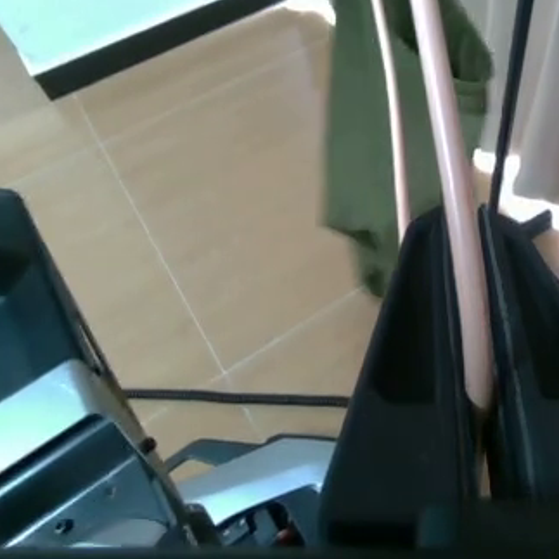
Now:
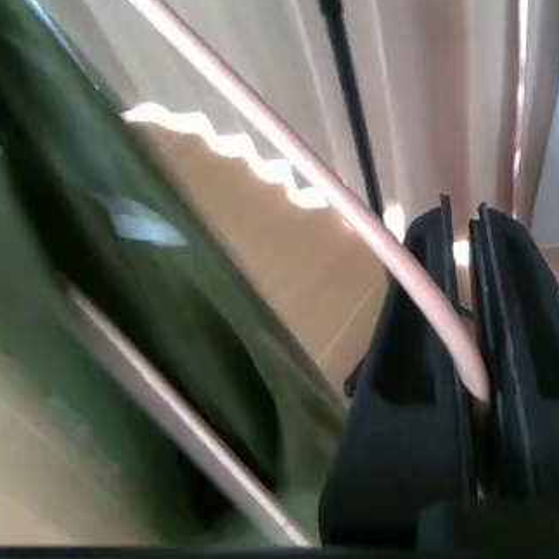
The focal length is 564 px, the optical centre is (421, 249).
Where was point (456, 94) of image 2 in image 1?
out of view
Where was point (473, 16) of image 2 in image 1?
out of view
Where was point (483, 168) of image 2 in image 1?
out of view
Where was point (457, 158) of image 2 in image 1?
out of view
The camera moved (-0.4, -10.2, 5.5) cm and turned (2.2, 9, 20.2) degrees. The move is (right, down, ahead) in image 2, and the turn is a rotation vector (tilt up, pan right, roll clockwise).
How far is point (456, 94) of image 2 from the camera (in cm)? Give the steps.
In image 1: out of view, so can't triangulate
Estimated depth ≈ 90.0 cm
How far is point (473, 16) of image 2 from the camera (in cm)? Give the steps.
In image 1: out of view, so can't triangulate
Estimated depth ≈ 75.2 cm
